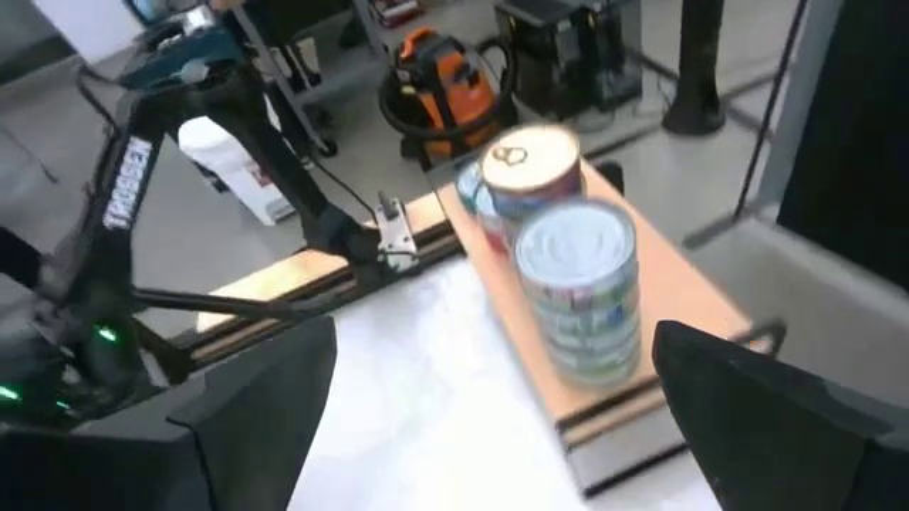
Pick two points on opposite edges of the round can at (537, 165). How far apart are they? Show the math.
Actual size ≈ 8.0 cm
Edges: (489, 186), (578, 148)
Apparent size = √((578 - 489)² + (186 - 148)²) = 97 px
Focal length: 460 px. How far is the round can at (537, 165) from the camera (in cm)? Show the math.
Depth = focal length · actual size / apparent size = 460 · 8.0 / 97 = 37.9 cm
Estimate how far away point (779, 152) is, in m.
1.404
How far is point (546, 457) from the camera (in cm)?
52.8
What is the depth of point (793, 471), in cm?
6.9
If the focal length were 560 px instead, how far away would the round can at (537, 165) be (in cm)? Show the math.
Depth = focal length · actual size / apparent size = 560 · 8.0 / 97 = 46.2 cm
